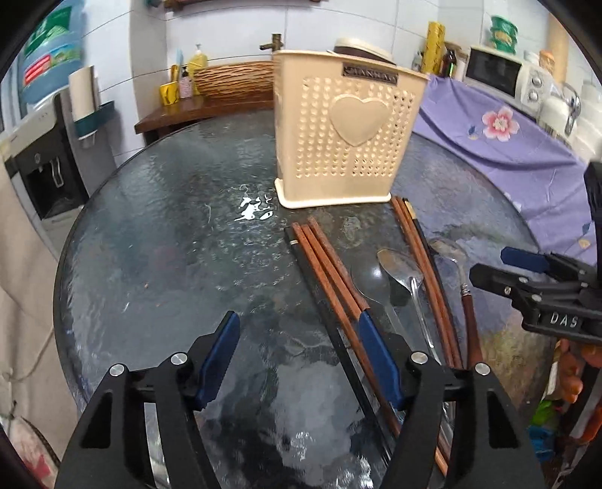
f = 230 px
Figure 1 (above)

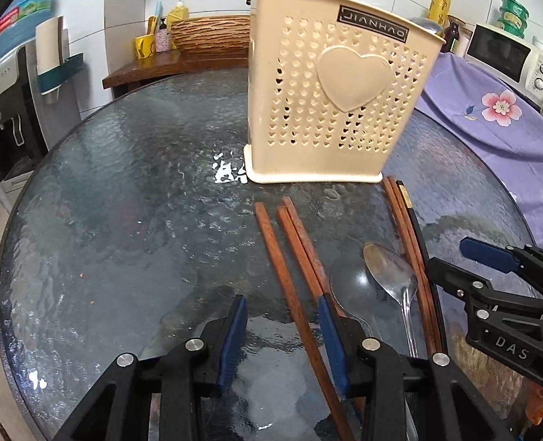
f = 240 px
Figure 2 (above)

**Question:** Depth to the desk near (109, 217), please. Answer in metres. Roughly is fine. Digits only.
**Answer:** 0.17

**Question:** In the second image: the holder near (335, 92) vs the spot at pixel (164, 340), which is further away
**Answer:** holder near (335, 92)

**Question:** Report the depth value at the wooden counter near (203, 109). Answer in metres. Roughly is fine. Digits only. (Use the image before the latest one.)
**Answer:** 0.61

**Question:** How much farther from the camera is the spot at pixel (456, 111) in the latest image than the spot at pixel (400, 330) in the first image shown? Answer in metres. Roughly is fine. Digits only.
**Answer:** 0.42

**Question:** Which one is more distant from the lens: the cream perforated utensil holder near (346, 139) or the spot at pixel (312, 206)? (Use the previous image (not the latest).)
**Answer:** spot at pixel (312, 206)

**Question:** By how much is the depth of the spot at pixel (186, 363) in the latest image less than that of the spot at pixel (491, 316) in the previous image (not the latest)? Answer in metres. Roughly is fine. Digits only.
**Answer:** 0.10

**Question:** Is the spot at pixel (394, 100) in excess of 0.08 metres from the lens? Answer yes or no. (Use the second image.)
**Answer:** yes

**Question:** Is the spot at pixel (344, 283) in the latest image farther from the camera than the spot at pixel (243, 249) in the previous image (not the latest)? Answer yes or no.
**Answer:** no

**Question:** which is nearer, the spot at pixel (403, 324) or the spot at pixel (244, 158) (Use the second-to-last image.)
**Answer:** spot at pixel (403, 324)

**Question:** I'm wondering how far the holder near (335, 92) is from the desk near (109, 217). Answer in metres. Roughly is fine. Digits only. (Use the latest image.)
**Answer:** 0.20

